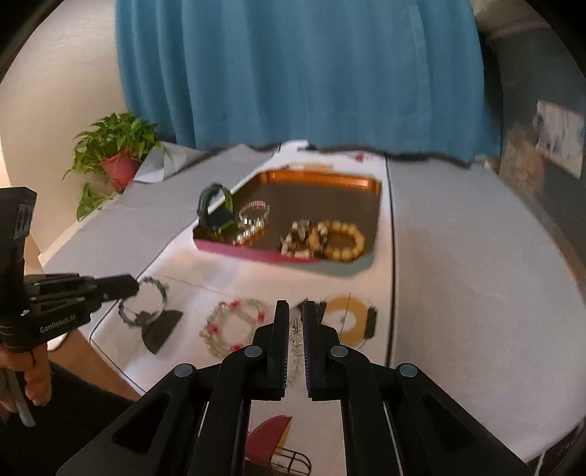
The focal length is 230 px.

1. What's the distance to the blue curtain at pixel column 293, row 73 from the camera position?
500 mm.
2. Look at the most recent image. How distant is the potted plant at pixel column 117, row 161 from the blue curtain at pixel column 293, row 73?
625 mm.
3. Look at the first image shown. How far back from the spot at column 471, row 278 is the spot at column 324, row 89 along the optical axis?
260 mm.
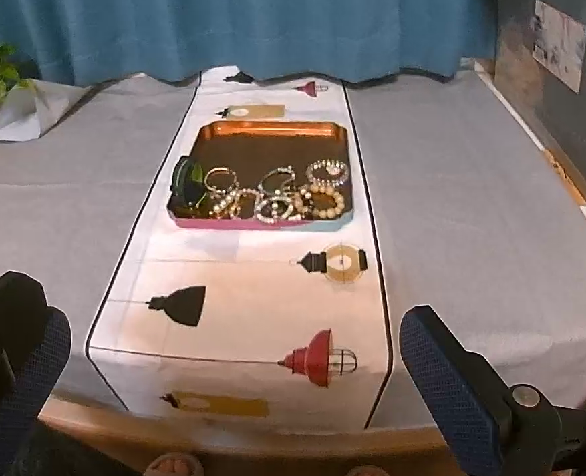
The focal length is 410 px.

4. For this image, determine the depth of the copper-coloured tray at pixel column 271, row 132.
702 mm.
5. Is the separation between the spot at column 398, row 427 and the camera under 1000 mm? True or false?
True.
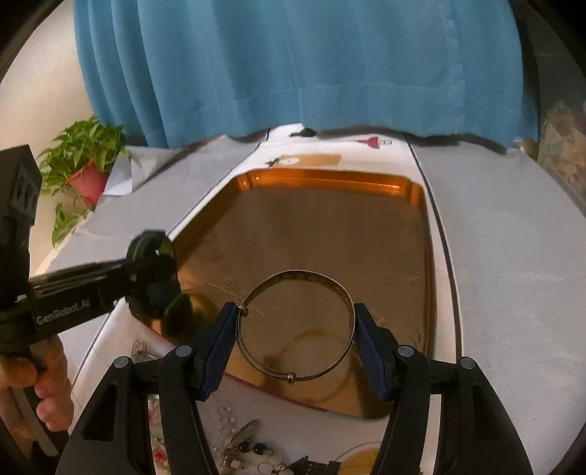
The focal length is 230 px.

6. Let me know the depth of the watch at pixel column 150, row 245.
157 mm.
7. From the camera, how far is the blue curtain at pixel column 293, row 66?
353 mm.
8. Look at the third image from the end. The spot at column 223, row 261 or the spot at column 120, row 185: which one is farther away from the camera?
The spot at column 120, row 185.
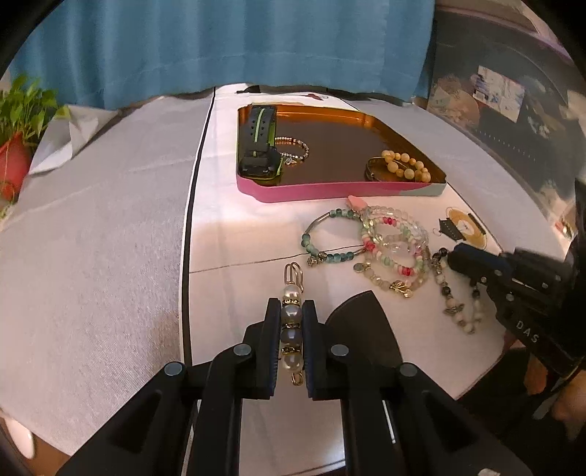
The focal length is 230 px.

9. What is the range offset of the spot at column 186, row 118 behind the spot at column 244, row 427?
258 mm.
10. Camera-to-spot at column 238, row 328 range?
121 mm.
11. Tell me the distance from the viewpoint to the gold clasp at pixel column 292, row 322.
110 mm.
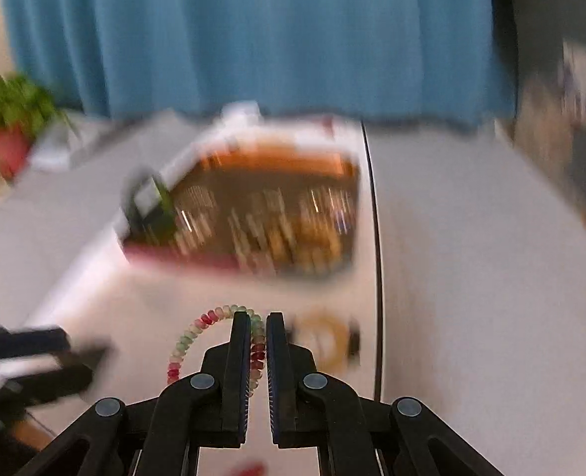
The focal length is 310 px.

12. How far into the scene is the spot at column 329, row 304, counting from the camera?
245 mm.
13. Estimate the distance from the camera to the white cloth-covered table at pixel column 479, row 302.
233 mm.
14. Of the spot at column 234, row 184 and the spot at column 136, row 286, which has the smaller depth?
The spot at column 136, row 286.
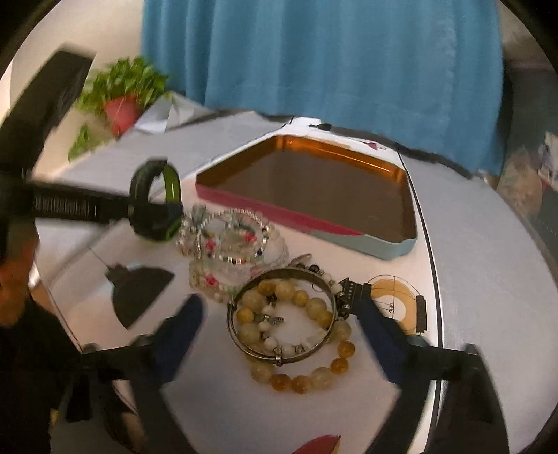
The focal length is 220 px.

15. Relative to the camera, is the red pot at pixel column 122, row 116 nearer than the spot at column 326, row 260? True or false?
False.
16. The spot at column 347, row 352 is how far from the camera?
102 mm.
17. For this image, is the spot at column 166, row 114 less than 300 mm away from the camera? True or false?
False.
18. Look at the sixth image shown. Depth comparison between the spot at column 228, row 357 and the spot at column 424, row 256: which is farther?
The spot at column 424, row 256.
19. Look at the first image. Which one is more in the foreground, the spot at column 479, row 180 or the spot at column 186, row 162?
The spot at column 479, row 180.
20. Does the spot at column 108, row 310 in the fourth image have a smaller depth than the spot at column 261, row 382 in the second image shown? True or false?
True.
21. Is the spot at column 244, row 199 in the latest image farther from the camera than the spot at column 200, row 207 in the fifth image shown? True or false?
False.
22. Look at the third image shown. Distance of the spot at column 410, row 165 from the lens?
293 mm.
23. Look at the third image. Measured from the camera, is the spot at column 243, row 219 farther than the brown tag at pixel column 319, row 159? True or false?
False.
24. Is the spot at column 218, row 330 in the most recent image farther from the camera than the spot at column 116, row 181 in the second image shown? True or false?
False.
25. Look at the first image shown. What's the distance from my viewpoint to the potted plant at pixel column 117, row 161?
544 mm.
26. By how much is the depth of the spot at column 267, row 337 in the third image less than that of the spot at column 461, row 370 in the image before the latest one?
41 mm.
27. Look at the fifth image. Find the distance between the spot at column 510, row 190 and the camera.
372 mm.
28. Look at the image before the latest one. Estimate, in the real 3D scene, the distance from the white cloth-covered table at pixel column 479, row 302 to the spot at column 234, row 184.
332 mm.
